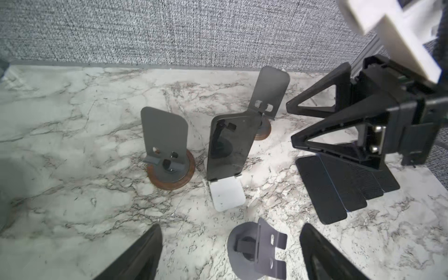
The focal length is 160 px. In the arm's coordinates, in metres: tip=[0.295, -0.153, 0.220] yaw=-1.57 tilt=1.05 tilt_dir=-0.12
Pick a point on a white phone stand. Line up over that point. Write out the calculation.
White phone stand: pixel (227, 193)
Spot straight below the gripper: (203, 246)
Error right in the picture ≈ 0.043 m
Error up in the picture ≈ 0.084 m
Picture right, in the arm's axes = (cos(yaw), sin(yaw)) = (cos(-1.57), sin(-1.57)) = (0.001, -1.000)
Picture up, in the arm's axes = (-sin(yaw), cos(yaw)) = (1.000, 0.001)
Move = error right × picture right + error up × picture up = 0.043 × (0.001, -1.000) + 0.084 × (1.000, 0.001) = (0.084, -0.043) m
Target = tip + move = (0.295, -0.153) + (0.084, -0.043) = (0.379, -0.196) m
Length of the move = √(0.084² + (-0.043)²) = 0.094 m
Lined up before the move (within 0.02 m)? 0.094 ≥ 0.02, so no
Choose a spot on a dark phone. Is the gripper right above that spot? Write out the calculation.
Dark phone: pixel (230, 145)
Spot straight below the gripper: (203, 246)
Error right in the picture ≈ 0.023 m
Error up in the picture ≈ 0.118 m
Picture right, in the arm's axes = (cos(yaw), sin(yaw)) = (cos(-1.57), sin(-1.57)) = (0.001, -1.000)
Picture up, in the arm's axes = (-sin(yaw), cos(yaw)) = (1.000, 0.001)
Move = error right × picture right + error up × picture up = 0.023 × (0.001, -1.000) + 0.118 × (1.000, 0.001) = (0.118, -0.023) m
Target = tip + move = (0.295, -0.153) + (0.118, -0.023) = (0.413, -0.176) m
Length of the move = √(0.118² + (-0.023)²) = 0.120 m
Lined up (within 0.02 m)? 0.120 ≥ 0.02, so no
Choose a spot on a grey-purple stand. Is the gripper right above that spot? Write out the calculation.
Grey-purple stand: pixel (256, 252)
Spot straight below the gripper: (203, 246)
Error right in the picture ≈ 0.058 m
Error up in the picture ≈ -0.009 m
Picture right, in the arm's axes = (cos(yaw), sin(yaw)) = (cos(-1.57), sin(-1.57)) = (0.001, -1.000)
Picture up, in the arm's axes = (-sin(yaw), cos(yaw)) = (1.000, 0.001)
Move = error right × picture right + error up × picture up = 0.058 × (0.001, -1.000) + (-0.009) × (1.000, 0.001) = (-0.009, -0.058) m
Target = tip + move = (0.295, -0.153) + (-0.009, -0.058) = (0.286, -0.211) m
Length of the move = √((-0.009)² + (-0.058)²) = 0.059 m
Lined up (within 0.02 m)? 0.059 ≥ 0.02, so no
